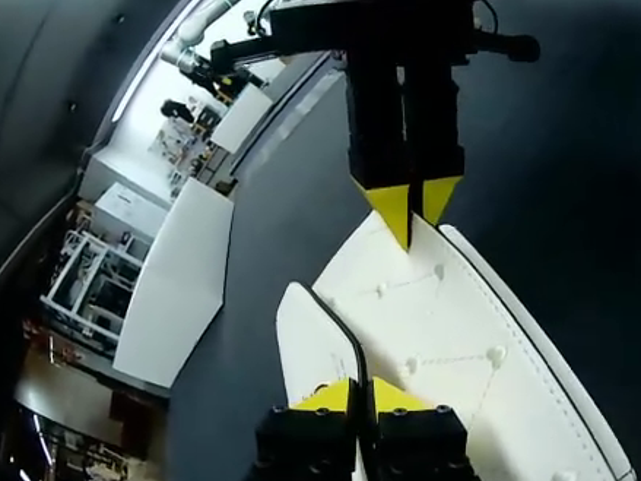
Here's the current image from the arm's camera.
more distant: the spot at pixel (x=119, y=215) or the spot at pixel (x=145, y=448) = spot at pixel (x=119, y=215)
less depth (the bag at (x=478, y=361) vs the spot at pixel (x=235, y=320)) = bag at (x=478, y=361)
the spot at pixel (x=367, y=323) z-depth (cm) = 15.8
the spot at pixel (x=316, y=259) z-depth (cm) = 33.0
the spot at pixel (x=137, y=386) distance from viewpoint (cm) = 308.6
